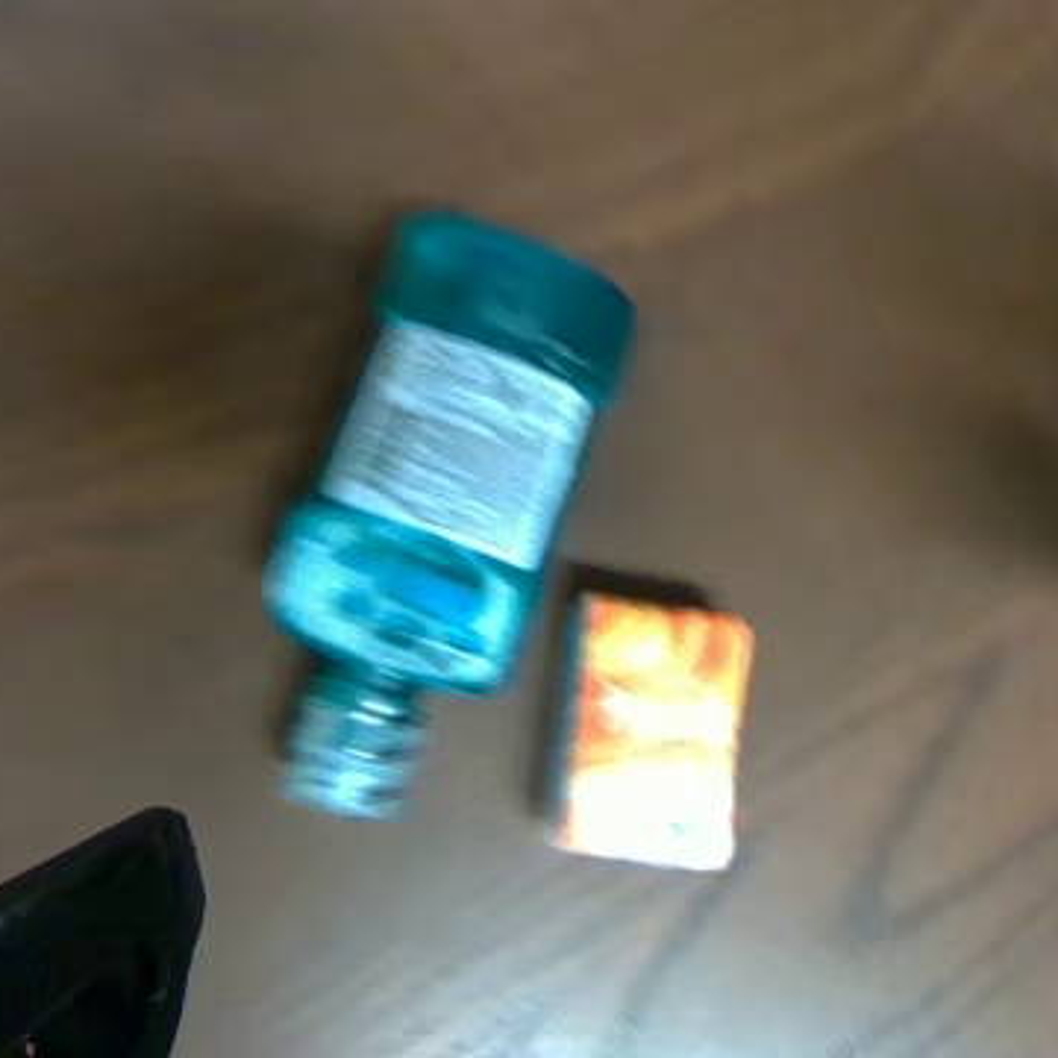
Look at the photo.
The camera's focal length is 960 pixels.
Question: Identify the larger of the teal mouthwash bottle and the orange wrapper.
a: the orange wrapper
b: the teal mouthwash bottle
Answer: b

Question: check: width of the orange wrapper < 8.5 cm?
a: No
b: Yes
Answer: b

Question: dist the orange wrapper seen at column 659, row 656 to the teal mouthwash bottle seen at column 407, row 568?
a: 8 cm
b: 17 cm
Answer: a

